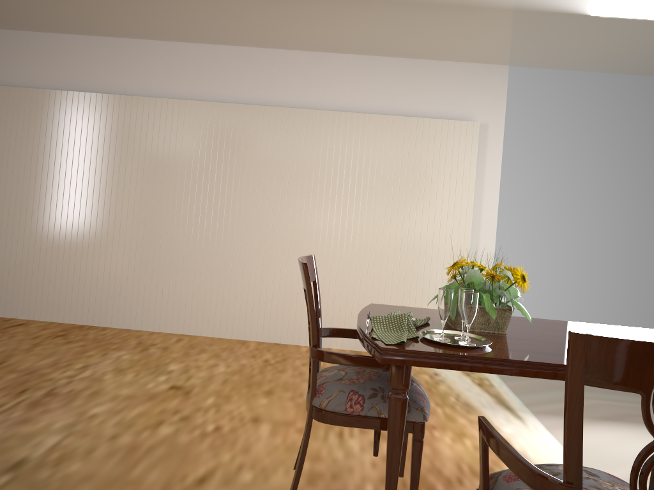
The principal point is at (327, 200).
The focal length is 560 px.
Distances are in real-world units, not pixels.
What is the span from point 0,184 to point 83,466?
130 inches

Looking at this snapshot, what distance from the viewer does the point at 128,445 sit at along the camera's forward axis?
8.20 ft

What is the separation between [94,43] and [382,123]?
8.43 feet

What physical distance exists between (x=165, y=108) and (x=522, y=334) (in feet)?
12.2

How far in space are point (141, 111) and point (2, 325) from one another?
2023 millimetres

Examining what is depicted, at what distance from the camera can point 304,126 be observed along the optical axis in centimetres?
468

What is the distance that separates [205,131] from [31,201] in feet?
5.21

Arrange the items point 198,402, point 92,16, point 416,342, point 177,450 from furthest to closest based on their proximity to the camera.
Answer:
point 92,16 → point 198,402 → point 177,450 → point 416,342

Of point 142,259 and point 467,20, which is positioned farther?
point 142,259

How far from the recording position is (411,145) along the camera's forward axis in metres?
4.64

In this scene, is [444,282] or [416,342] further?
[444,282]

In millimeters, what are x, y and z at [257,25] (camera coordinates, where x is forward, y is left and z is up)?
(4212, 517, 1300)

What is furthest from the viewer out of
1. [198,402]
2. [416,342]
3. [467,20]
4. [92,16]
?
[92,16]

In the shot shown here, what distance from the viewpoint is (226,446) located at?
8.44 ft

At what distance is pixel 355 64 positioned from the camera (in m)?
4.75

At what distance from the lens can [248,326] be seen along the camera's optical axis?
4652mm

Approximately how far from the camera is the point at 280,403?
3207 millimetres

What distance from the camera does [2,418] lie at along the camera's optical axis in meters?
2.67

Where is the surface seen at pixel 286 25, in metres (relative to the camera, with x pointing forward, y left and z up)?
(4.16, 0.30, 1.28)

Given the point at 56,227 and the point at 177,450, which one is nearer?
the point at 177,450

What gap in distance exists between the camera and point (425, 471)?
2494mm

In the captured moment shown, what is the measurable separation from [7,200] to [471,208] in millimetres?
3878

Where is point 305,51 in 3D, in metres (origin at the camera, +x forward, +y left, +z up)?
(4.77, 0.18, 1.25)
